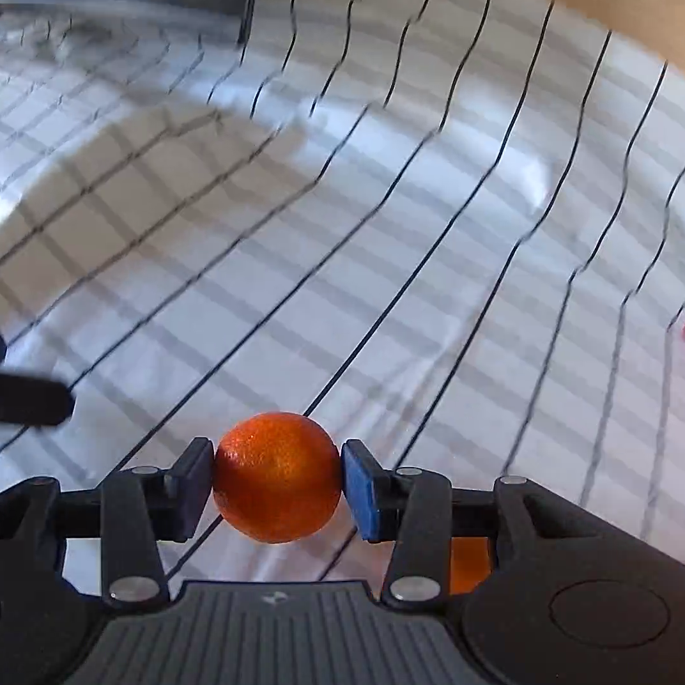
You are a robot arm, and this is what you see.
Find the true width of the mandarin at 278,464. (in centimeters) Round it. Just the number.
3
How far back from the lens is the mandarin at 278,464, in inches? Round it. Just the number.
5
